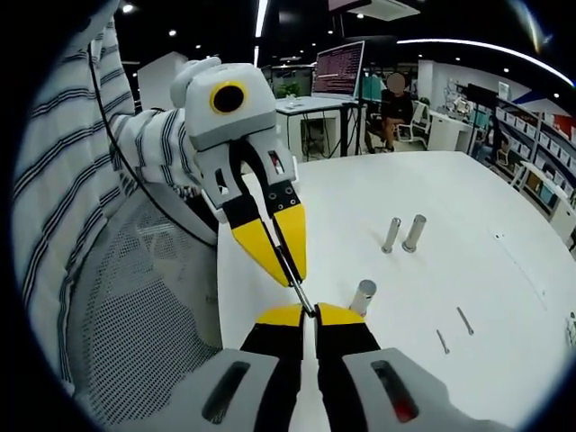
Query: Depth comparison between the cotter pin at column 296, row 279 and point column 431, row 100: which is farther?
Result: point column 431, row 100
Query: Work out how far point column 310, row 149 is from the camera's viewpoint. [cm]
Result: 235.3
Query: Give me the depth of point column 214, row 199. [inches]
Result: 4.9
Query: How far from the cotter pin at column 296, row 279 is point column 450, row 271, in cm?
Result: 28.3
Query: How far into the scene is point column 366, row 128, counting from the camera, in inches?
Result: 82.8
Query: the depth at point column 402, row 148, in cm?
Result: 283.6
